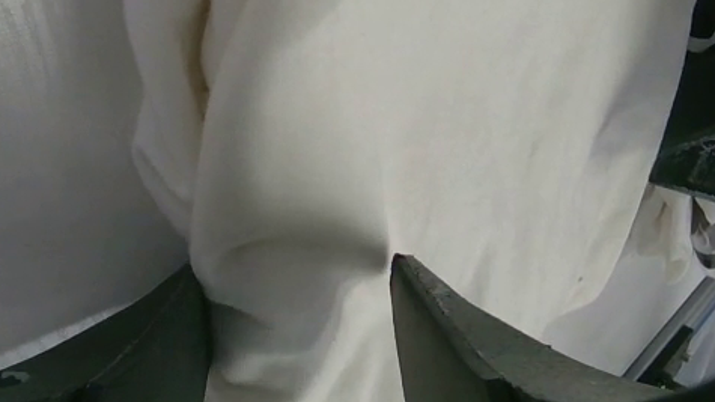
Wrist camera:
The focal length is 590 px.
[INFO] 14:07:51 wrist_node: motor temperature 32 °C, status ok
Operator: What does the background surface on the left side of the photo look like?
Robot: Plain, whitish-grey surface
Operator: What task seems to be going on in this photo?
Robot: Handling a cream-coloured cloth
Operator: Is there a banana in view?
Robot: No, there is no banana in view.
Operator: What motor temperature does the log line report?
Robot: 32 °C
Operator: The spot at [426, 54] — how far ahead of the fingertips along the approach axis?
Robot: 0.04 meters.
